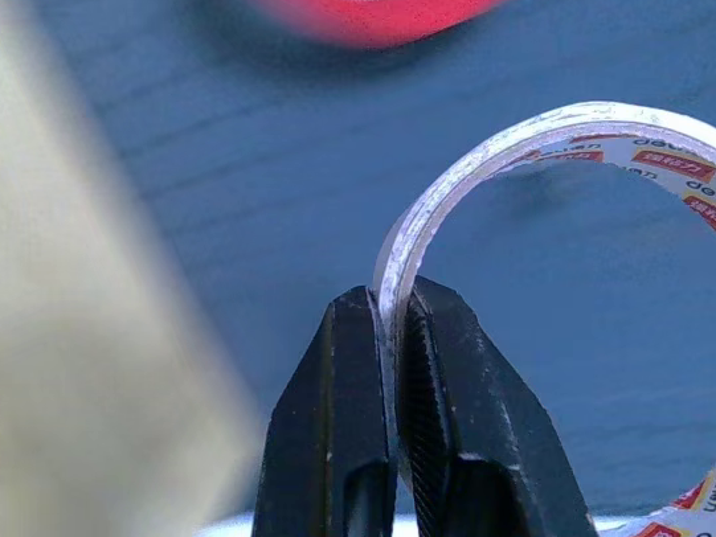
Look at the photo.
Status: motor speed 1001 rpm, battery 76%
**Question:** the depth at the tape @ (552, 134)? Tell me briefly.
**Answer:** Around 8.4 centimeters.

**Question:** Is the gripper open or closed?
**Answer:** The gripper is closed on the rim of a ring-shaped object.

**Question:** How far from the camera would you say the surface at (543, 468) is? Tell me briefly.
**Answer:** Roughly 6.0 centimeters.

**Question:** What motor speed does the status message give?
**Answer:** The motor speed is 1001 rpm.

**Question:** distance camera the surface at (224, 101)
Tell me briefly.
**Answer:** The surface at (224, 101) sits about 24.1 centimeters away.

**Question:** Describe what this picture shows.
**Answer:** A black gripper pinches the rim of a ring that looks like a roll of tape, above a dark blue wood-grain surface, with part of a blurry red object at the top and a blurry pale shape on the left.

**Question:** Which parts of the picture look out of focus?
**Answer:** The red object and the pale area on the left.

